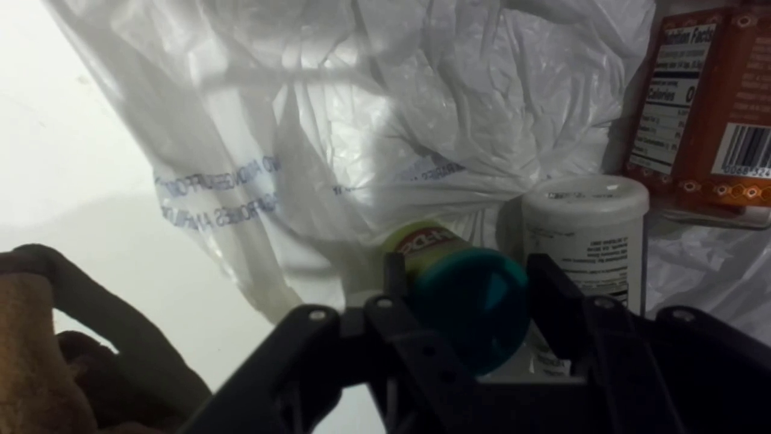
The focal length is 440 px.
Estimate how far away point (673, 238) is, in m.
0.194
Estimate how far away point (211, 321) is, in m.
0.219
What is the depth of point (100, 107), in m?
0.185
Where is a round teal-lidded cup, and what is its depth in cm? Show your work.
Pixel: (470, 304)
Edge pixels: (402, 228), (521, 344)
Apparent size = √((521 − 402)² + (344 − 228)²) = 166 px
Real size ≈ 6.5 cm
Depth = focal length × real size / apparent size = 440 × 6.5 / 166 = 17.2 cm
